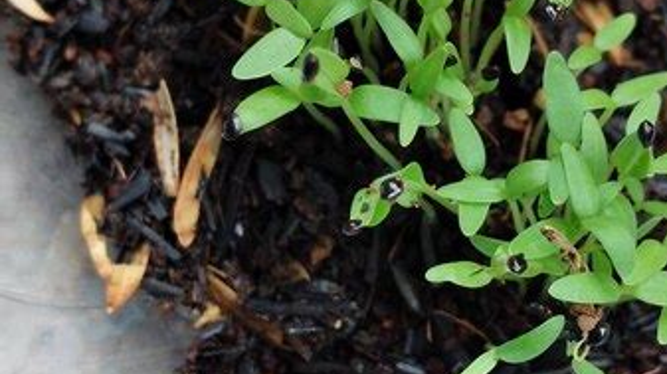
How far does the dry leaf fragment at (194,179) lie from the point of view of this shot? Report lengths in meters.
approx. 0.215 m

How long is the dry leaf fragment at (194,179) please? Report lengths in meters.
approx. 0.016 m

